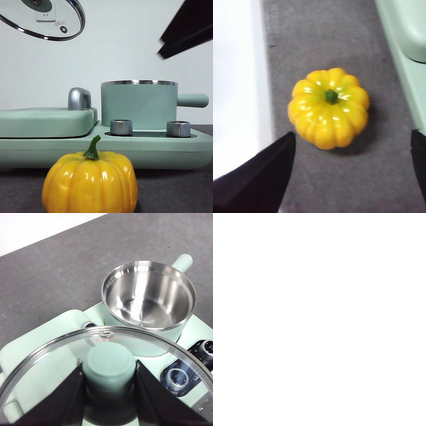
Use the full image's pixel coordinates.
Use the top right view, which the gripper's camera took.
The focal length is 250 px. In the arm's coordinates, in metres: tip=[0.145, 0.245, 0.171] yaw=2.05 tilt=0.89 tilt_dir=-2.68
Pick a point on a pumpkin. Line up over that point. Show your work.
Pumpkin: pixel (329, 108)
Where the gripper would land: (348, 182)
Error right in the picture ≈ -0.020 m
Error up in the picture ≈ 0.058 m
Picture right, in the arm's axes = (cos(yaw), sin(yaw)) = (cos(2.05), sin(2.05)) = (-0.461, 0.887)
Picture up, in the arm's axes = (-sin(yaw), cos(yaw)) = (-0.887, -0.461)
Move = error right × picture right + error up × picture up = -0.020 × (-0.461, 0.887) + 0.058 × (-0.887, -0.461) = (-0.042, -0.044) m
New position = tip + move = (0.145, 0.245) + (-0.042, -0.044) = (0.103, 0.201) m
Distance to move = √((-0.042)² + (-0.044)²) = 0.061 m
Lined up already (within 0.02 m)? 0.061 ≥ 0.02, so no
